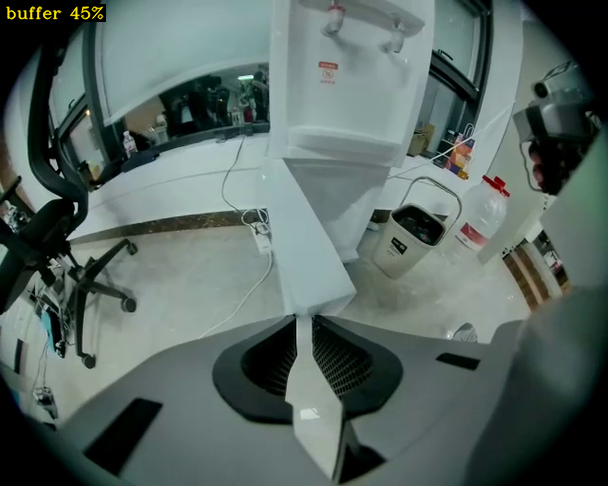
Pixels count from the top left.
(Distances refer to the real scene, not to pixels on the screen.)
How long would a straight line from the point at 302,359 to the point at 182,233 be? 80.8cm
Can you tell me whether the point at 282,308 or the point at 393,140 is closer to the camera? The point at 393,140
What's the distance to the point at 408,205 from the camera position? 53.6cm
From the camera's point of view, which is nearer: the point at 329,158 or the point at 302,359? The point at 329,158
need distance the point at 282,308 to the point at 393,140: 55.0cm
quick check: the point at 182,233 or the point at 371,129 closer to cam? The point at 371,129
